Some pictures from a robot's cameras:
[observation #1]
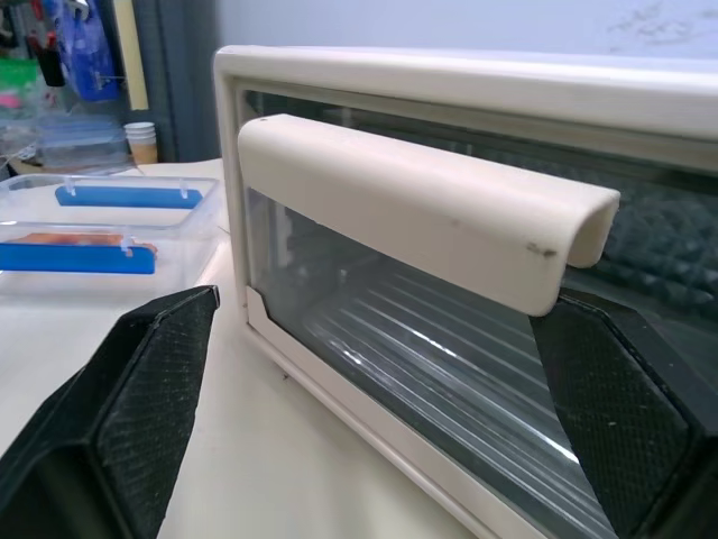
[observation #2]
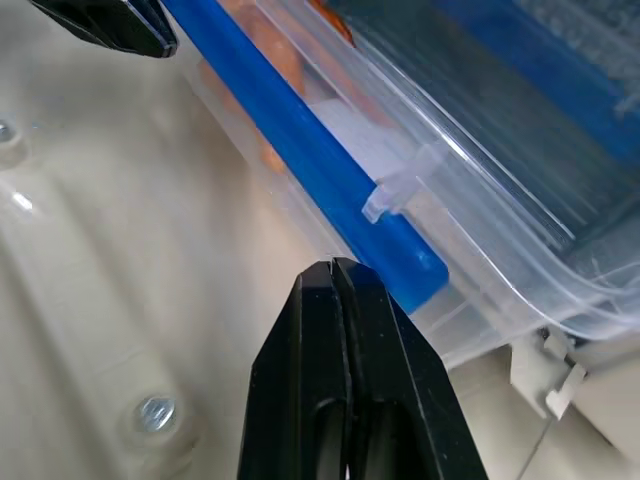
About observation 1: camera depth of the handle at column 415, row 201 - 10.5 centimetres.
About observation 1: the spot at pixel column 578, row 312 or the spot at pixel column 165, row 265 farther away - The spot at pixel column 165, row 265.
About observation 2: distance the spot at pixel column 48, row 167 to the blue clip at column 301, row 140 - 13.2 centimetres.
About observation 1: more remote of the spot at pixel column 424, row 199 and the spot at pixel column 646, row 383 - The spot at pixel column 424, row 199.
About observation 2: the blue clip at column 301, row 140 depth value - 11.2 centimetres.
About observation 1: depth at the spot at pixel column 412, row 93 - 15.0 centimetres.
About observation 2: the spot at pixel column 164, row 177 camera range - 19.3 centimetres.
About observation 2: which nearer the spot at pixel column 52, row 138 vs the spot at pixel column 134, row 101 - The spot at pixel column 52, row 138.
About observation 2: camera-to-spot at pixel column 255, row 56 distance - 12.1 centimetres.
